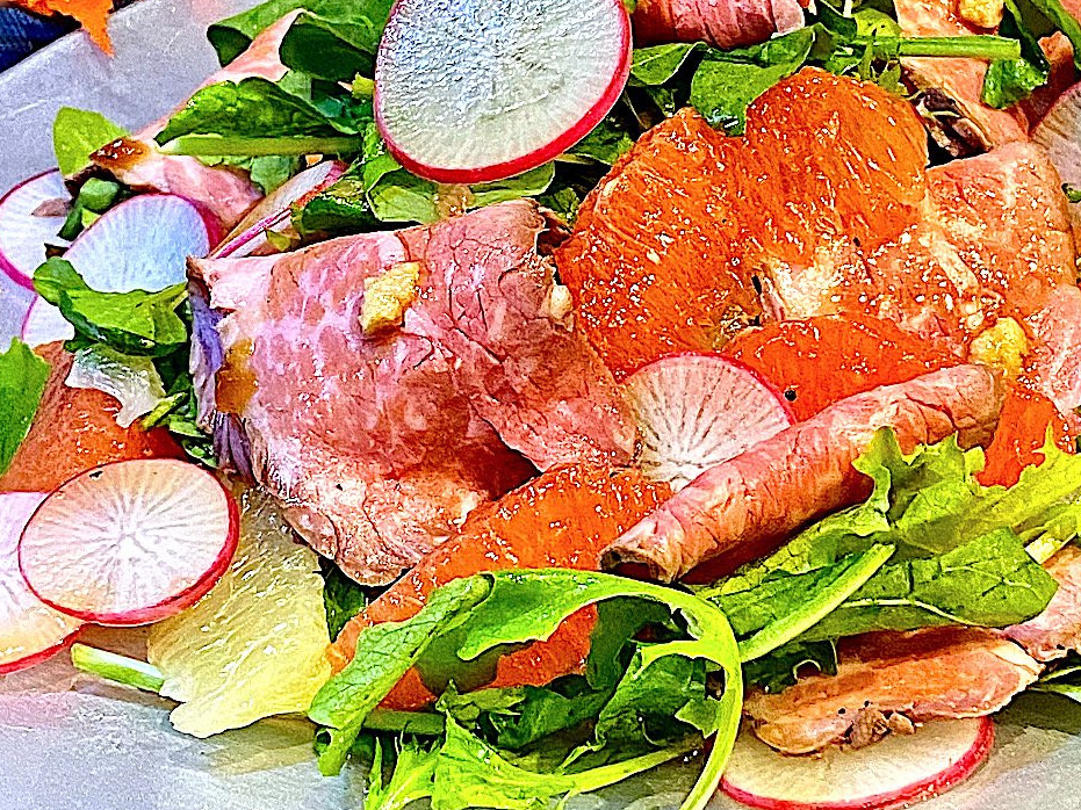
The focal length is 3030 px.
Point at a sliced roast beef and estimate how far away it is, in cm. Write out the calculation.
Pixel: (400, 377)
Edges: (200, 393), (603, 366)
Span in the image = √((603 − 200)² + (393 − 366)²) = 404 px
Real span ≈ 5.8 cm
Distance = focal length × real span / span in the image = 3030 × 5.8 / 404 = 43.5 cm
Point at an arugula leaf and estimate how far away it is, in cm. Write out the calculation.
Pixel: (503, 629)
Edges: (330, 679), (737, 691)
Span in the image = √((737 − 330)² + (691 − 679)²) = 407 px
Real span ≈ 5.4 cm
Distance = focal length × real span / span in the image = 3030 × 5.4 / 407 = 40.2 cm
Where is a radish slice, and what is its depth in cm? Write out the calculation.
Pixel: (855, 772)
Edges: (722, 789), (989, 751)
Span in the image = √((989 − 722)² + (789 − 751)²) = 270 px
Real span ≈ 3.5 cm
Distance = focal length × real span / span in the image = 3030 × 3.5 / 270 = 39.3 cm
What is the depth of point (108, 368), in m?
0.472
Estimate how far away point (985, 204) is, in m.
0.446
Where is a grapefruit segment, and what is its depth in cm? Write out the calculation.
Pixel: (765, 228)
Edges: (557, 262), (927, 197)
Span in the image = √((927 − 557)² + (262 − 197)²) = 376 px
Real span ≈ 5.4 cm
Distance = focal length × real span / span in the image = 3030 × 5.4 / 376 = 43.5 cm
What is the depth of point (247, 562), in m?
0.443
